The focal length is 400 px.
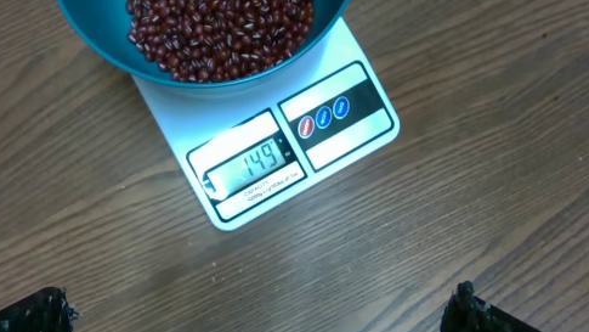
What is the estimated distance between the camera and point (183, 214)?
28.3 centimetres

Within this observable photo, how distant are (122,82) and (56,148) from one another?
7.0 centimetres

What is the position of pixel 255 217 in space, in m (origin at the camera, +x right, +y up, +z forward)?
(-0.028, -0.036, 0.274)

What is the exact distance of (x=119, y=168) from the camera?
0.283m

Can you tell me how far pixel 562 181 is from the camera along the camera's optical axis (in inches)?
12.28

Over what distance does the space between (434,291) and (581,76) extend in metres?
0.204

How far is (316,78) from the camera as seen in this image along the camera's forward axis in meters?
0.282

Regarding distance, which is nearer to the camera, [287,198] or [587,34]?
[287,198]

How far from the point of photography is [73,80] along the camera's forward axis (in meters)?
0.289

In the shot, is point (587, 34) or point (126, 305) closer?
point (126, 305)

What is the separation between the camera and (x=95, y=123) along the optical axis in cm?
28.6

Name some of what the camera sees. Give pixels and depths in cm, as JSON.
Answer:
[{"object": "blue bowl", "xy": [80, 12], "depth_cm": 20.3}, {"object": "white scale", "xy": [360, 110], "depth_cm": 28.6}]

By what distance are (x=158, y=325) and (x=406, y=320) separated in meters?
0.177

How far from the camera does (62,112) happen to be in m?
0.285

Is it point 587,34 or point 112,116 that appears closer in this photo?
point 112,116

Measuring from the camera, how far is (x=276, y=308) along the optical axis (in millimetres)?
281

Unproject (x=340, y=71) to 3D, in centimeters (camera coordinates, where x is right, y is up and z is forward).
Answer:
(3.2, 6.7, 28.5)

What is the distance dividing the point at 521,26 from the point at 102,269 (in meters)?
0.370
